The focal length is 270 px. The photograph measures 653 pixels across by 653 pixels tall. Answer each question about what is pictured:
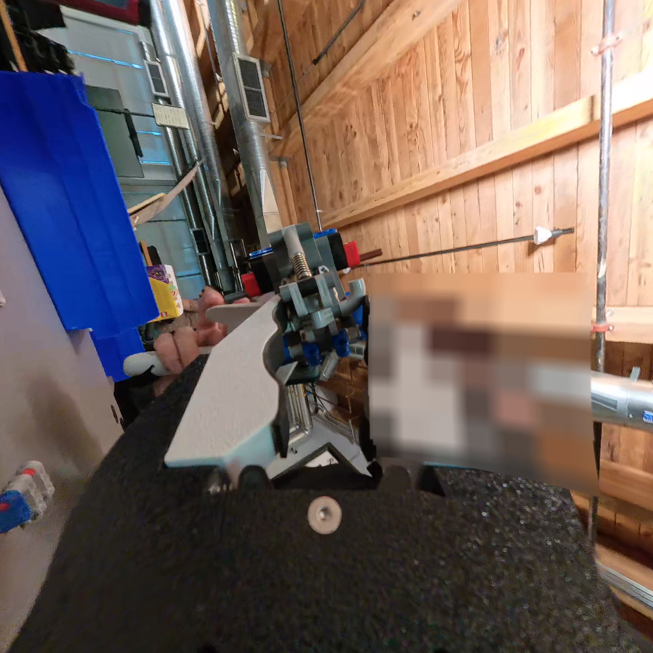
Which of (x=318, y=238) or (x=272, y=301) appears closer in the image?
(x=272, y=301)

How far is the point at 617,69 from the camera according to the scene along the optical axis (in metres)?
1.599

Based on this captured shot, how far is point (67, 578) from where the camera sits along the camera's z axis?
0.149 ft

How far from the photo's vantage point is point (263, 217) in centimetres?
375.1

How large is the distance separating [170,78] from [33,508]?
7180mm

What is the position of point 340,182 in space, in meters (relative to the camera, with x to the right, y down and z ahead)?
(0.191, -1.905, 3.614)

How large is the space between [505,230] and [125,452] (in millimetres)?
2846

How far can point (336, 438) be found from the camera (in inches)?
179.96

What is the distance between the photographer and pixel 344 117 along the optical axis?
328.4cm

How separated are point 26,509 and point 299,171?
4.716 metres

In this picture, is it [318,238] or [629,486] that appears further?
[629,486]

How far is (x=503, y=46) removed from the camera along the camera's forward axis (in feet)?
6.461

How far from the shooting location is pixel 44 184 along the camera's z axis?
0.301 meters

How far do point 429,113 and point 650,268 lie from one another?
208.2cm

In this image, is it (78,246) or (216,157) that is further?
(216,157)

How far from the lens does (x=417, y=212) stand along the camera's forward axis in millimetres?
2883

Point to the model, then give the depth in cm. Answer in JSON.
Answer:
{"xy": [311, 293], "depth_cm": 12.9}

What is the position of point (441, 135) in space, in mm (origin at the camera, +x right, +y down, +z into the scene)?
(1046, -1731, 2488)
